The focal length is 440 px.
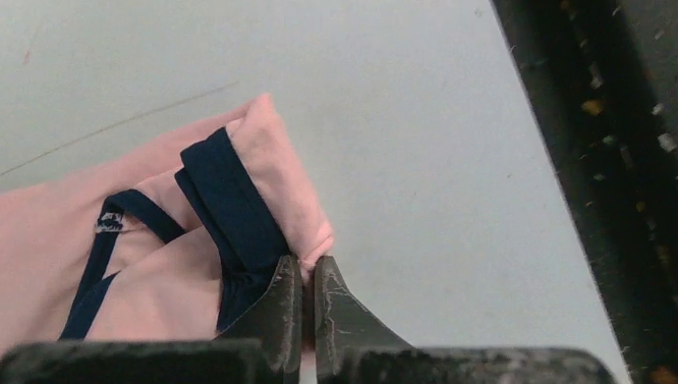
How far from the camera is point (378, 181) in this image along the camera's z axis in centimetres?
15.7

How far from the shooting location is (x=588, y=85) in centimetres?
16.8

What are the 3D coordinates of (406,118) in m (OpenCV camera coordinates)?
(0.024, -0.026, 0.158)

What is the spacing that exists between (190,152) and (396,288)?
0.084 meters

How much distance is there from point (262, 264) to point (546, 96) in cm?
12.2

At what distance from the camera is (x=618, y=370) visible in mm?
146

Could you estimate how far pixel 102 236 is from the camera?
0.156m

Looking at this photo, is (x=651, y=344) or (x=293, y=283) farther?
(x=651, y=344)

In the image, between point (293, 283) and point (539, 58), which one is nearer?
point (293, 283)

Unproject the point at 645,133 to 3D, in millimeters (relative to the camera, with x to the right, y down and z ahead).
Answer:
(104, -19, 153)

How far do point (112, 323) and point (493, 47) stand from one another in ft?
0.538

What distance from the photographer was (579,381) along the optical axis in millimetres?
33

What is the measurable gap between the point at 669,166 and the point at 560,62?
0.052 meters

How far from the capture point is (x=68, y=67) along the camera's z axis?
0.563ft

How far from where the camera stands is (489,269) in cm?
15.2

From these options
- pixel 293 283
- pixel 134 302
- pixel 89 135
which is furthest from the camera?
pixel 89 135

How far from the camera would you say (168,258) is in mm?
150

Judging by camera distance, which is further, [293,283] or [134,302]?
[134,302]

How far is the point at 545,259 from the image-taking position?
0.151 m

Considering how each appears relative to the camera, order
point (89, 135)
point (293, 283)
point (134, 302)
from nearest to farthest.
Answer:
point (293, 283), point (134, 302), point (89, 135)

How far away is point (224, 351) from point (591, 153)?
6.71 inches

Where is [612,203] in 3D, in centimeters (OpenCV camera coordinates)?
(10.1, 0.4, 16.6)

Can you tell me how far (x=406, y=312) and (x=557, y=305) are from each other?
5.0 centimetres
